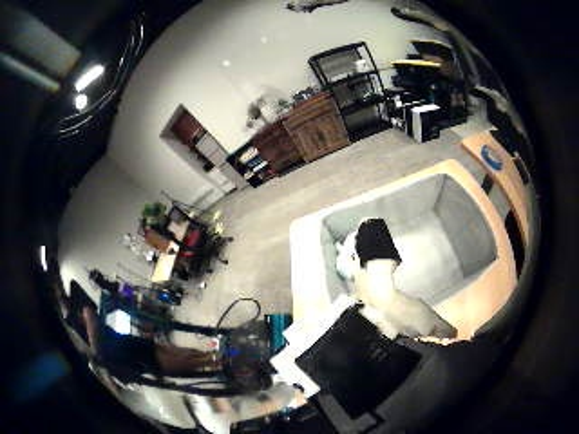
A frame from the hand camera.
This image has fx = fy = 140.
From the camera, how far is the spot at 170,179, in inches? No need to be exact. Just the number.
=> 111
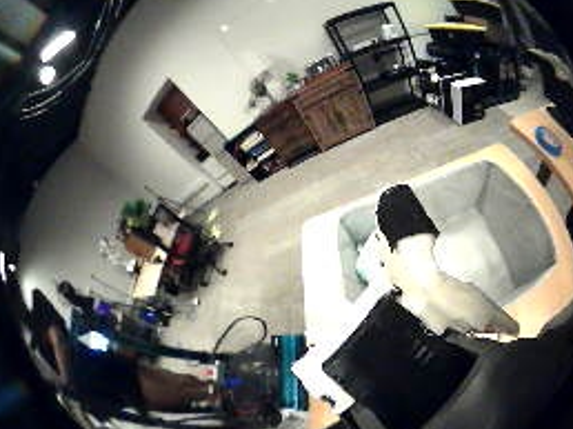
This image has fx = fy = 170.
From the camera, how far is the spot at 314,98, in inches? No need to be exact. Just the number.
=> 67
